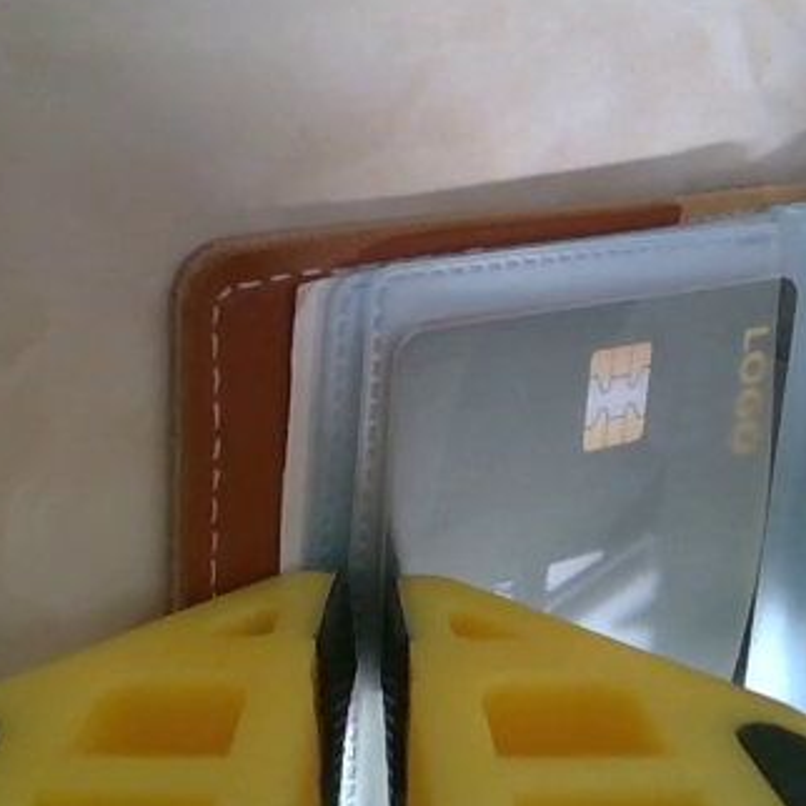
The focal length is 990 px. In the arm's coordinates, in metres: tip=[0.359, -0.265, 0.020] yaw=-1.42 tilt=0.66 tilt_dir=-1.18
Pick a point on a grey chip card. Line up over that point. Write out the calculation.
Grey chip card: at (571, 454)
Going straight down, the gripper lands at: (362, 620)
Gap right in the image ~ 0.024 m
Gap up in the image ~ 0.011 m
Image right, in the arm's axes = (cos(yaw), sin(yaw)) = (cos(-1.42), sin(-1.42)) = (0.150, -0.989)
Image up, in the arm's axes = (-sin(yaw), cos(yaw)) = (0.989, 0.150)
Move = gap right * image right + gap up * image up = 0.024 * (0.150, -0.989) + 0.011 * (0.989, 0.150) = (0.014, -0.022) m
New position = tip + move = (0.359, -0.265) + (0.014, -0.022) = (0.373, -0.287) m
Length of the move = sqrt(0.014**2 + (-0.022)**2) = 0.026 m
Lined up to begin with (within 0.02 m)? 0.026 >= 0.02, so no
